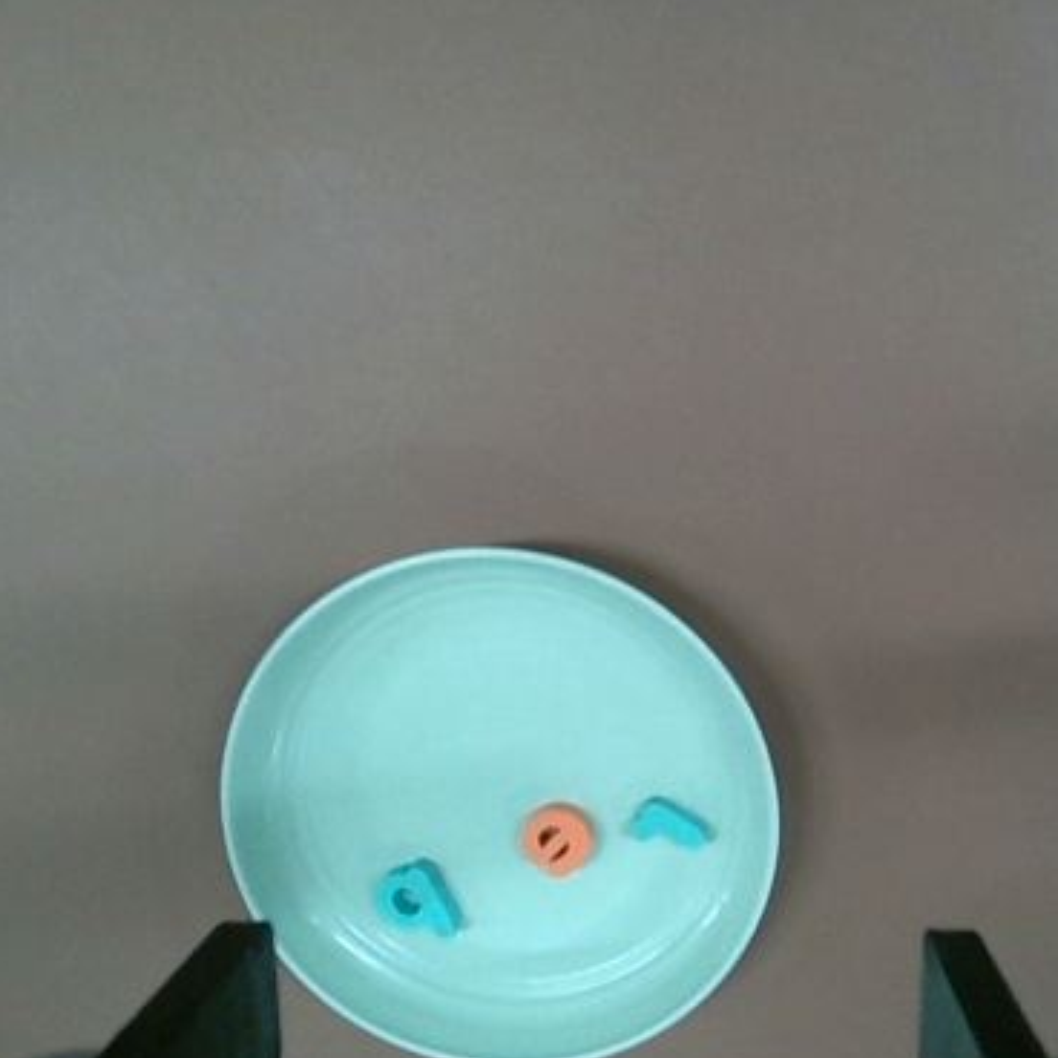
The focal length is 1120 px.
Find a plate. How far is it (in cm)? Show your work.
Location: (461, 691)
Endpoints: (222, 809), (777, 809)
Size in pixels = 777 − 222 = 555 px
Physical size ≈ 19.7 cm
Distance from the camera = focal length × physical size ÷ size in pixels = 1120 × 19.7 ÷ 555 = 39.8 cm
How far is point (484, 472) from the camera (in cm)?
38.8
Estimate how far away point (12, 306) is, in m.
0.384
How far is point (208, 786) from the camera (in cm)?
42.0
